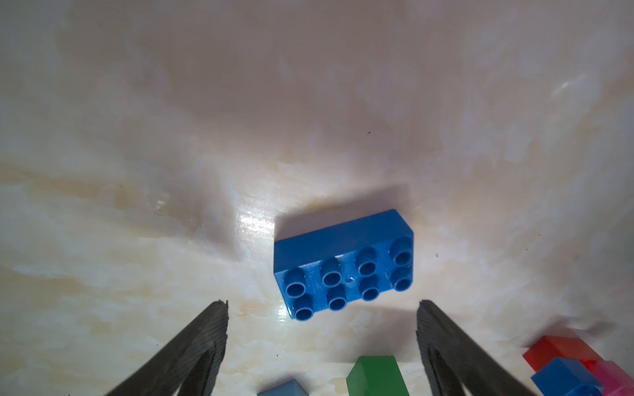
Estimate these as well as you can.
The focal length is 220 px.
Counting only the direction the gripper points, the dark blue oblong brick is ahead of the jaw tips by 1.2 cm.
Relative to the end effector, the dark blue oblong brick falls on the right.
